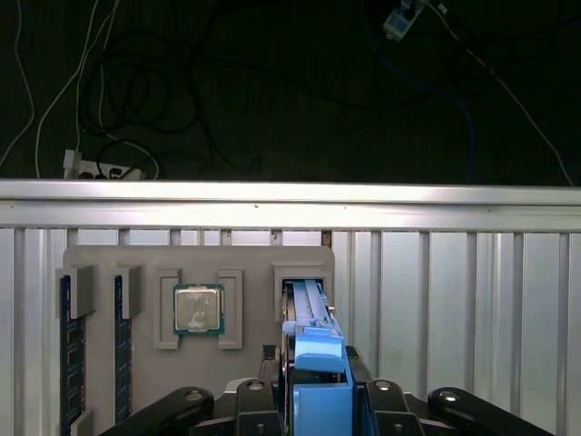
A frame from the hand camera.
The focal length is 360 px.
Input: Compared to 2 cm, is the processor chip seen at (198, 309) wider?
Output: Yes.
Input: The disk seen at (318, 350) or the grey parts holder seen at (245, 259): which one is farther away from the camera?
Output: The grey parts holder.
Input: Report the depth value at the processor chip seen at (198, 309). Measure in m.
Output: Roughly 0.26 m.
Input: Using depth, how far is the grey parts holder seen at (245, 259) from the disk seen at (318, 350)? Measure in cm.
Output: Roughly 15 cm.
